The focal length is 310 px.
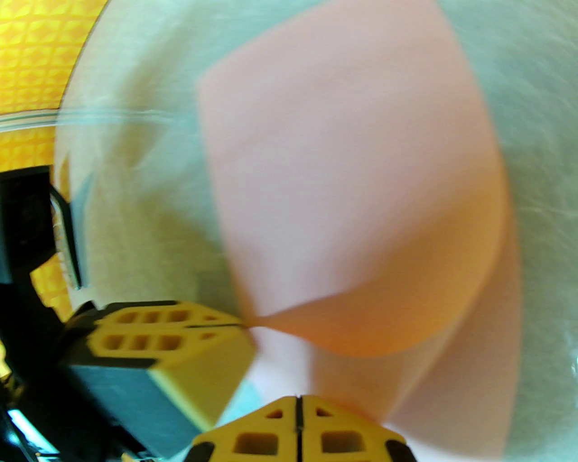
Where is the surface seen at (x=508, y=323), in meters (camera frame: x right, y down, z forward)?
(0.053, 0.019, 0.059)

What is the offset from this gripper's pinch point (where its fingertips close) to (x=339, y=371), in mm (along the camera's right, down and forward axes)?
(13, -8, 5)

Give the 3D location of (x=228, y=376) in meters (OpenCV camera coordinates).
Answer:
(-0.023, 0.045, 0.099)

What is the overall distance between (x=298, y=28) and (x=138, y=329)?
0.124 metres

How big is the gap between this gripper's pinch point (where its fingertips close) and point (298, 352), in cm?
1.9

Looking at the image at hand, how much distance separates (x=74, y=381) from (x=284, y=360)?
8.4 centimetres

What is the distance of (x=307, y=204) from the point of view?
92mm

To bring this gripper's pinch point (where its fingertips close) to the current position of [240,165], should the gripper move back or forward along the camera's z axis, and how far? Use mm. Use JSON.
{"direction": "forward", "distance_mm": 17}

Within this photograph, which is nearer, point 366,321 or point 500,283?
point 500,283

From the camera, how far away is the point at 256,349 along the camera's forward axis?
4.36 inches

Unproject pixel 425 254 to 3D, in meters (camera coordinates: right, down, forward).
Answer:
(0.033, 0.001, 0.072)

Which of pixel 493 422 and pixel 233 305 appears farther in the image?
pixel 233 305

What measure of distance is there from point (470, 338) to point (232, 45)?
0.133m

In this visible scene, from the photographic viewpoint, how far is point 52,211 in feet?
0.331

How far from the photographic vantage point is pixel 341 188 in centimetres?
8.4

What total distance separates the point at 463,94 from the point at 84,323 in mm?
158

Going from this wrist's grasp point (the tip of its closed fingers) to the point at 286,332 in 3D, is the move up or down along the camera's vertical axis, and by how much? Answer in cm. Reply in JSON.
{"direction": "up", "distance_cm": 1.9}

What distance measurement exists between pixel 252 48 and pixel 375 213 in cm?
7.8

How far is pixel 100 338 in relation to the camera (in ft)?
0.308

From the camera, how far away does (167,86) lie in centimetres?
13.3

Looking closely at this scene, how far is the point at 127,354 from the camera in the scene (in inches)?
3.41

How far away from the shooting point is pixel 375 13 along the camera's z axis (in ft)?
0.211

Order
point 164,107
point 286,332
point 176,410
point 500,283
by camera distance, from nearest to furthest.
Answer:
point 500,283, point 176,410, point 286,332, point 164,107

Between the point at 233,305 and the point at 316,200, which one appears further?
the point at 233,305

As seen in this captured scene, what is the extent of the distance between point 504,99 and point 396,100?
29 mm

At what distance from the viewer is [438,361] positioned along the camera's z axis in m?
0.073

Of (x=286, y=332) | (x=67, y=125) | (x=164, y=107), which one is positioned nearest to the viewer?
(x=286, y=332)
